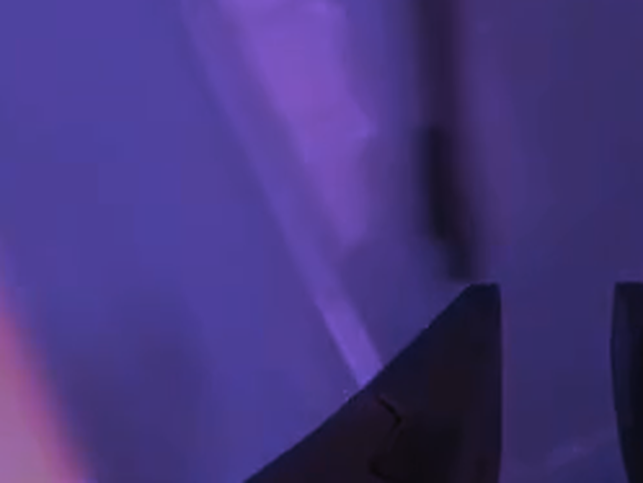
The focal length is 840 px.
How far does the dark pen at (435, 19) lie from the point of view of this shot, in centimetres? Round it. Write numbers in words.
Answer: Twenty-three centimetres
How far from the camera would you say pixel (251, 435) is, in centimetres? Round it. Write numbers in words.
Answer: Twenty-five centimetres
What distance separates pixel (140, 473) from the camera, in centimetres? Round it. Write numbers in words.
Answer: Twenty-five centimetres
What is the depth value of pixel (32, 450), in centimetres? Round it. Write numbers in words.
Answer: Twenty-five centimetres
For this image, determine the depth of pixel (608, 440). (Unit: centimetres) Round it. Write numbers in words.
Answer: Twenty-three centimetres
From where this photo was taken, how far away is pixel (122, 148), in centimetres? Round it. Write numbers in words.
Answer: Twenty-five centimetres
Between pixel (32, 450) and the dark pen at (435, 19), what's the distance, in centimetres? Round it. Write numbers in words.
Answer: Sixteen centimetres
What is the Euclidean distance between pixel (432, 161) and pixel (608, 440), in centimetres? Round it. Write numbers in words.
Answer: Nine centimetres
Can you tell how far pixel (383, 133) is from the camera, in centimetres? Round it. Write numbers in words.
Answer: Twenty-four centimetres
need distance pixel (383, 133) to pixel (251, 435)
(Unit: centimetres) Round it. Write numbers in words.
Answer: Nine centimetres
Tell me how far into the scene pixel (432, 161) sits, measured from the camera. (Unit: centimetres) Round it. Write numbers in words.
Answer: Twenty-four centimetres
